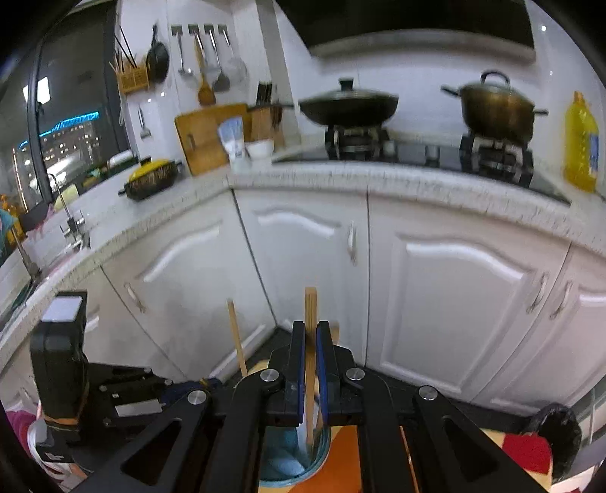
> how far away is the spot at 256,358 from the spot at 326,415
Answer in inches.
Somewhere around 39.2 in.
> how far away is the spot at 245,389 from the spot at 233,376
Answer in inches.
Somewhere around 38.8 in.
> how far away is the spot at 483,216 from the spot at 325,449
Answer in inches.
Somewhere around 16.4 in.
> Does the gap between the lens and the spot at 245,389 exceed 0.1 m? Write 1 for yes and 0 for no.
0
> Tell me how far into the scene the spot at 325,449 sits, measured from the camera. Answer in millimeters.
That's 172 mm.
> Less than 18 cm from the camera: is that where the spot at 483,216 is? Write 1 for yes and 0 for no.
0
